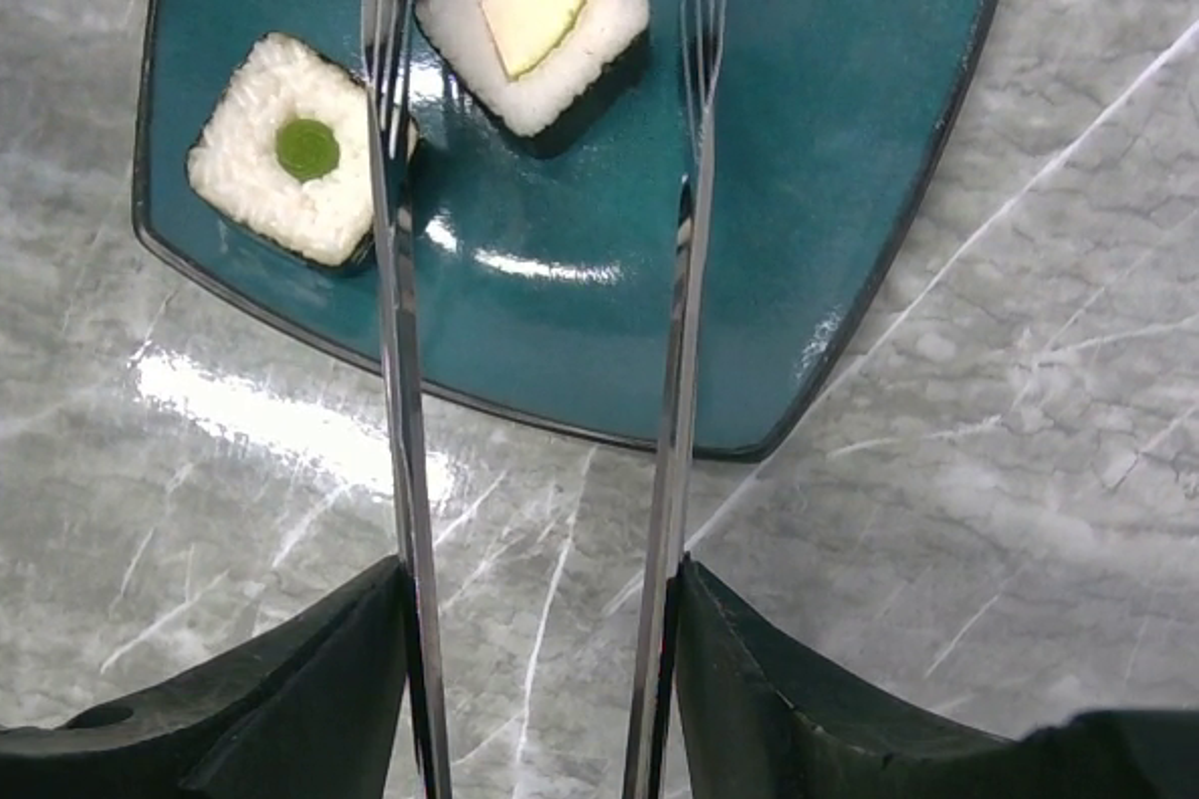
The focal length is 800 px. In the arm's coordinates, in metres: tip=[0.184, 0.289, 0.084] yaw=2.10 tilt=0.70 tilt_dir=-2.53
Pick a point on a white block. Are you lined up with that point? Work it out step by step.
White block: at (523, 41)
Where the gripper would land if lowered straight down: (572, 499)
Offset right in the picture ≈ -0.007 m
Offset up in the picture ≈ 0.108 m
Picture right, in the arm's axes = (cos(yaw), sin(yaw)) = (cos(2.10), sin(2.10)) = (-0.505, 0.863)
Picture up, in the arm's axes = (-sin(yaw), cos(yaw)) = (-0.863, -0.505)
Move = offset right × picture right + offset up × picture up = -0.007 × (-0.505, 0.863) + 0.108 × (-0.863, -0.505) = (-0.090, -0.061) m
Goal = tip + move = (0.184, 0.289) + (-0.090, -0.061) = (0.094, 0.228) m
Distance to move = √((-0.090)² + (-0.061)²) = 0.109 m
Lined up (within 0.02 m)? 0.109 ≥ 0.02, so no
